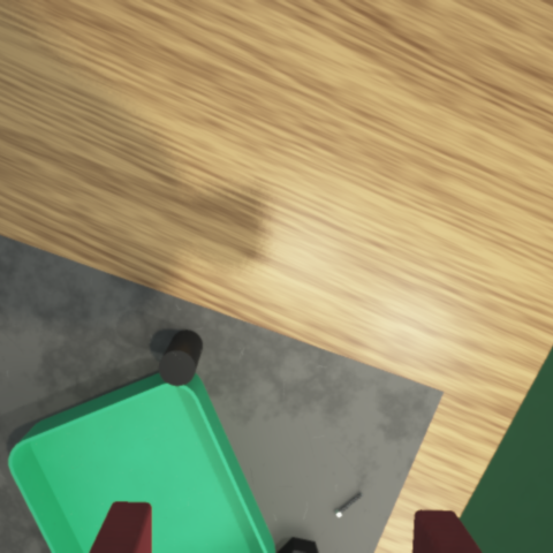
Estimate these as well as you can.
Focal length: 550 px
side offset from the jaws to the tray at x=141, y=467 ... Left 0.109 metres
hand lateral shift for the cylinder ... Left 0.062 metres
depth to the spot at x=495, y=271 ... 0.479 metres
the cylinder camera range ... 0.428 metres
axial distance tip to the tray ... 0.349 metres
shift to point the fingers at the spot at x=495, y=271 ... Right 0.207 metres / up 0.033 metres
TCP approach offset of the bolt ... 0.348 metres
